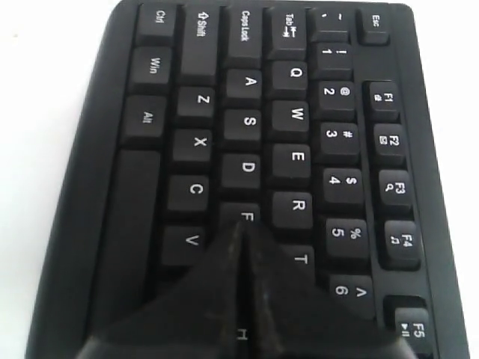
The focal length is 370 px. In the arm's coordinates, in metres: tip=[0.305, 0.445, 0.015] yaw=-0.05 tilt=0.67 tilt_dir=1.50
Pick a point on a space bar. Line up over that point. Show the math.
Space bar: at (117, 295)
Where the gripper would land: (242, 268)
Error right in the image: about -0.042 m
Error up in the image: about -0.009 m
Image right, in the arm's axes = (cos(yaw), sin(yaw)) = (cos(-0.05), sin(-0.05)) = (0.999, -0.050)
Image up, in the arm's axes = (-sin(yaw), cos(yaw)) = (0.050, 0.999)
Move = error right * image right + error up * image up = -0.042 * (0.999, -0.050) + (-0.009) * (0.050, 0.999) = (-0.042, -0.007) m
New position = tip + move = (0.305, 0.445) + (-0.042, -0.007) = (0.263, 0.438) m
Distance to move = sqrt((-0.042)^2 + (-0.007)^2) = 0.043 m
Lined up already (within 0.02 m)? 0.043 >= 0.02, so no
